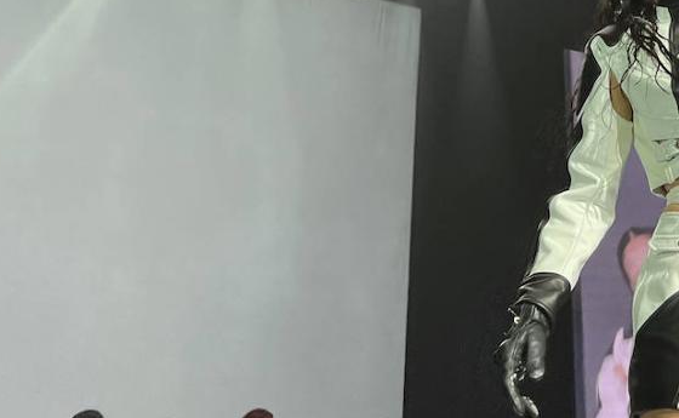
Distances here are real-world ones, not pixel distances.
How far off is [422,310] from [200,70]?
6.69 feet

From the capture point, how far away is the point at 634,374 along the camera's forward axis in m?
1.82

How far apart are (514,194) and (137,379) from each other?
2800 mm

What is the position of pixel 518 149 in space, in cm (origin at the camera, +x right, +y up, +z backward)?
(124, 41, -762)

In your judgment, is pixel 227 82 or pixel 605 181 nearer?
pixel 605 181

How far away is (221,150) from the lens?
6820 mm

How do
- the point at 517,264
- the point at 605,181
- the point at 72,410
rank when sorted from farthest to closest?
1. the point at 517,264
2. the point at 72,410
3. the point at 605,181

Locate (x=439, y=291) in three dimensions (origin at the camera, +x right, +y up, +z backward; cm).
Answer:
(65, -53, -717)

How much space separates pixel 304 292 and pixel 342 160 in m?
0.89

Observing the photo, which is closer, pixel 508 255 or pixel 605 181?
pixel 605 181

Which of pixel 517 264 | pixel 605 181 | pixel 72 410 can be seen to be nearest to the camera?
pixel 605 181

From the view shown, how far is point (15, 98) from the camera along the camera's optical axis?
650 cm

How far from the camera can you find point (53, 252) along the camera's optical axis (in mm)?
6387

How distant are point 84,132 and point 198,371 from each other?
152 centimetres

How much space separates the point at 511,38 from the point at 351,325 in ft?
8.03

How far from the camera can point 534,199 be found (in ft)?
25.0

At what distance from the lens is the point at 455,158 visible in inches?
295

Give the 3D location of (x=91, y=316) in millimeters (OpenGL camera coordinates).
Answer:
(-1357, -590, -6370)

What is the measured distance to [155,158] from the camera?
263 inches

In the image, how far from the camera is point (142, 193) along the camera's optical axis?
6607 millimetres

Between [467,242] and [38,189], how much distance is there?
2.70 m

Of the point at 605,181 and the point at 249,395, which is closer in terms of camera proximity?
the point at 605,181

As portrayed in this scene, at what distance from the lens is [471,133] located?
7.56m
